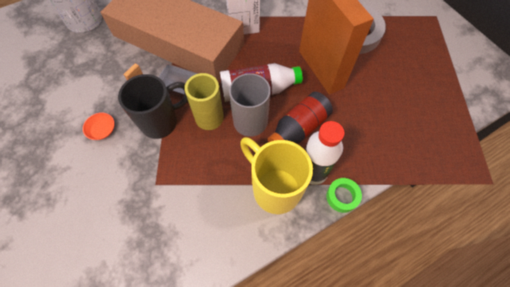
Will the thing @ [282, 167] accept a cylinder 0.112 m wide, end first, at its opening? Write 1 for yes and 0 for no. 0
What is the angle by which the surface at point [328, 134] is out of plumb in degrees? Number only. 90
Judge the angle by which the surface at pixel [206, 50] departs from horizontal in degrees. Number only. 0
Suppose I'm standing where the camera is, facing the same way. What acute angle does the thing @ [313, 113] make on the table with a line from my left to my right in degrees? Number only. 43
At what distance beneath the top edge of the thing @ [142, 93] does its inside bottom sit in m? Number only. 0.084
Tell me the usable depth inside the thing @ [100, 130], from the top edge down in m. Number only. 0.011
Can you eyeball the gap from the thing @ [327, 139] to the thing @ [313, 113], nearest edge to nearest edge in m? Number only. 0.022
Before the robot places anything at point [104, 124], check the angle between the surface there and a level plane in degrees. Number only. 1
